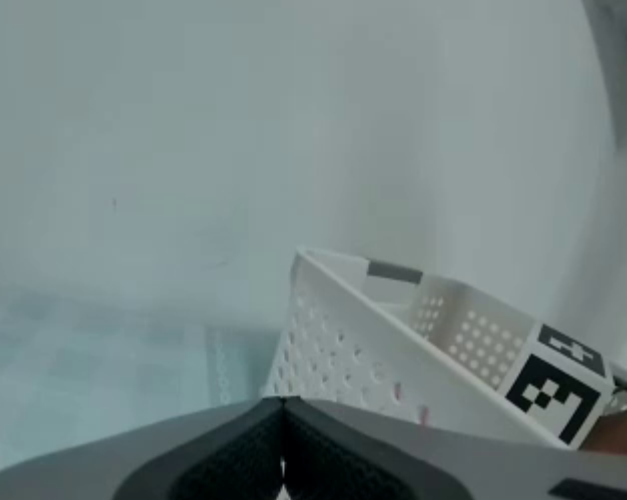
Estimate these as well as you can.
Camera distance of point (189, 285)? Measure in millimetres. 409 mm
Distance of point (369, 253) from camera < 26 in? yes
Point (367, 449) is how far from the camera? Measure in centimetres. 7 cm
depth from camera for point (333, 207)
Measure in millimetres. 435 mm
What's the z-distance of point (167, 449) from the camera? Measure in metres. 0.06 m
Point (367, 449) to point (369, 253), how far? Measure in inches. 16 in
